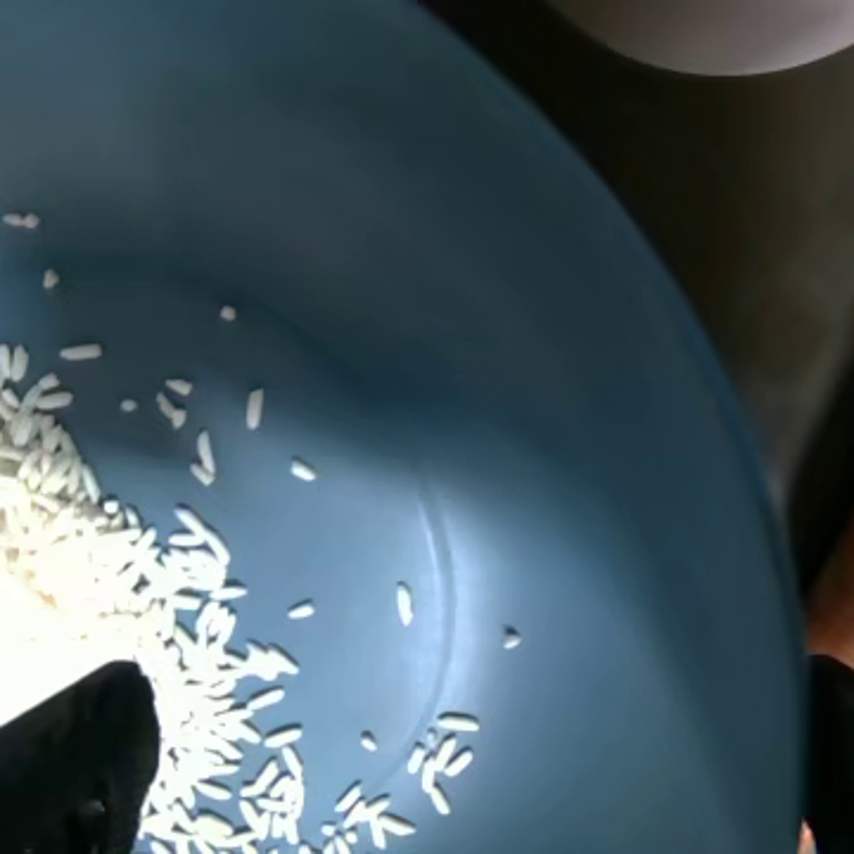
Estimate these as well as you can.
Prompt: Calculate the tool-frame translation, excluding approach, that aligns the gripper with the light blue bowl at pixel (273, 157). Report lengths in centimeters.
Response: 2.5 to the left and 5.9 up

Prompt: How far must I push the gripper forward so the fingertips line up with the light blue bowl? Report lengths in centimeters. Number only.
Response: 4.1

